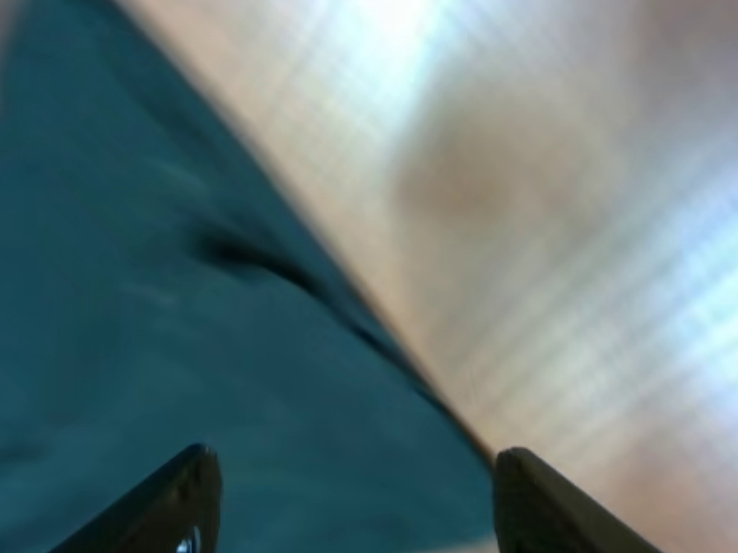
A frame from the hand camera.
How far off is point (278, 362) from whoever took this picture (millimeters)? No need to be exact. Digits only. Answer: 200
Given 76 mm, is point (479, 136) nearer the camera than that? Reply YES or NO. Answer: NO.
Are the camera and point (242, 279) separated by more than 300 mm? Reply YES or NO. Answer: NO.
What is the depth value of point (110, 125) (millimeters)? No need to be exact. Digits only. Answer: 172
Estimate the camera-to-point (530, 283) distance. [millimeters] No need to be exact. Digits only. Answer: 159
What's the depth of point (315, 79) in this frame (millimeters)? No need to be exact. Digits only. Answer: 147
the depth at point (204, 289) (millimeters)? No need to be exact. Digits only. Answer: 194
